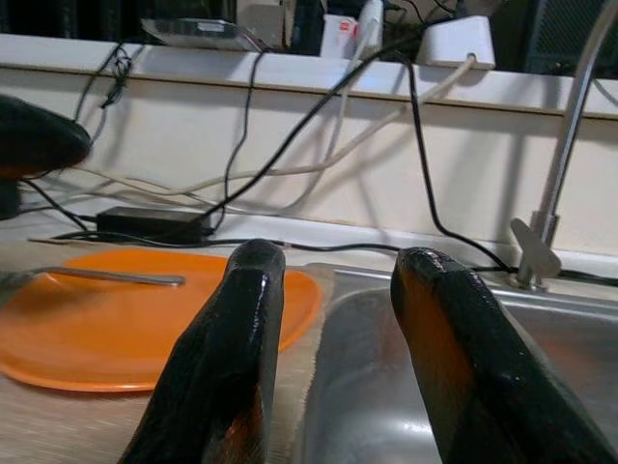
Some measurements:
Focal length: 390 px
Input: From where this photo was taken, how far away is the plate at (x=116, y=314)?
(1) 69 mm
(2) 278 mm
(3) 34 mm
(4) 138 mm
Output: 2
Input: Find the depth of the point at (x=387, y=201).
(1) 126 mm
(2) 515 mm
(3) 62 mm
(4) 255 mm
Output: 2
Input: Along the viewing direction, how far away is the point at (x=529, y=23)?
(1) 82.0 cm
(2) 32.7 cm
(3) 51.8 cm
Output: 3
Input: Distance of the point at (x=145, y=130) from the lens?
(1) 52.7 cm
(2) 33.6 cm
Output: 1
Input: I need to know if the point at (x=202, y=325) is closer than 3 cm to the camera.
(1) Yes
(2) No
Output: 2
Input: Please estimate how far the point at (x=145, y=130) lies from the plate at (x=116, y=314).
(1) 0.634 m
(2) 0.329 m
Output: 2
